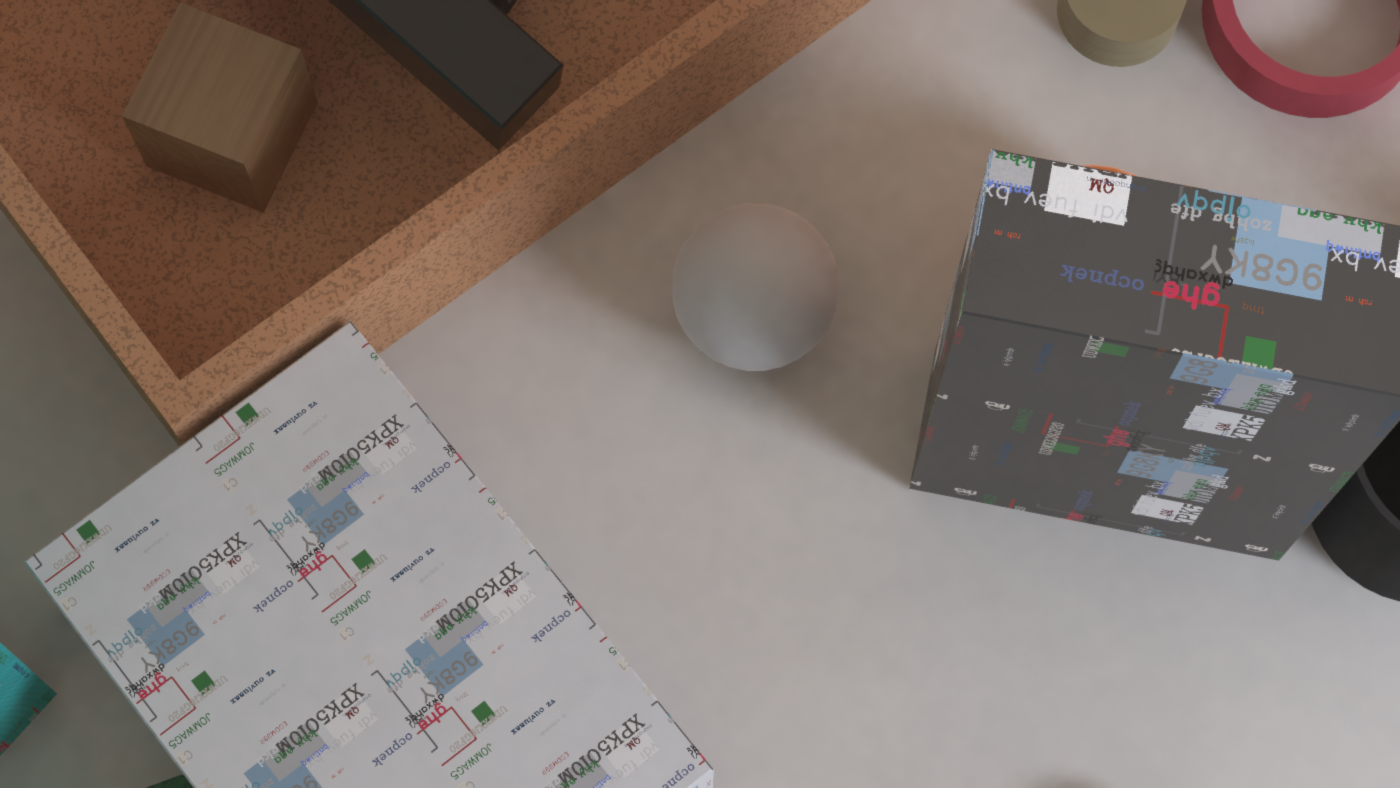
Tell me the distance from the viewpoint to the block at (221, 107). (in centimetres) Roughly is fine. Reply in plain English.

Estimated at 109 cm.

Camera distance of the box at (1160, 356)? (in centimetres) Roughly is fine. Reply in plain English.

Maybe 90 cm.

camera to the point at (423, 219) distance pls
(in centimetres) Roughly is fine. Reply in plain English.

Around 106 cm.

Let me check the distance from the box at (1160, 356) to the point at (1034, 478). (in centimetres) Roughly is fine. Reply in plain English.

Close to 17 cm.

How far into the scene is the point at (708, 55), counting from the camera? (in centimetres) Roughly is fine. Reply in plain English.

About 110 cm from the camera.

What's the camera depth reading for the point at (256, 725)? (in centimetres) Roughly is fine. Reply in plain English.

Approximately 101 cm.

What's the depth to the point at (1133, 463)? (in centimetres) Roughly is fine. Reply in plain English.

Maybe 102 cm.

